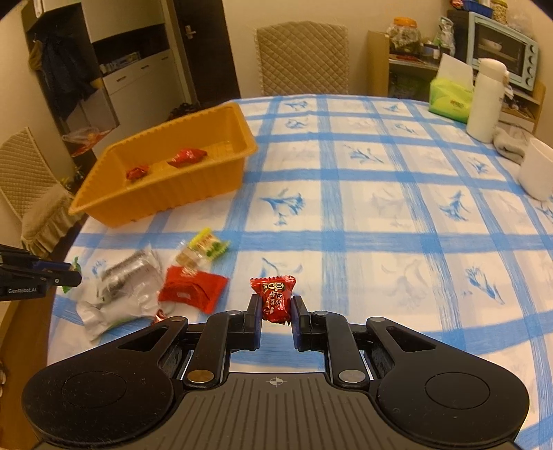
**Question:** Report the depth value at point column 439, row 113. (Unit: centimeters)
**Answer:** About 47.5 centimeters from the camera.

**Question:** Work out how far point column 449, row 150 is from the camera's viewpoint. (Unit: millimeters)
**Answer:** Close to 370 millimeters.

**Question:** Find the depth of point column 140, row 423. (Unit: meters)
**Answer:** 0.037 meters, roughly.

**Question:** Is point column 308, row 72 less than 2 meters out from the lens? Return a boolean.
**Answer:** True

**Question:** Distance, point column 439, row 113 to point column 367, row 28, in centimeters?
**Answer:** They're about 88.9 centimeters apart.

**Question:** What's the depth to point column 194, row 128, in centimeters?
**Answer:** 42.4 centimeters.

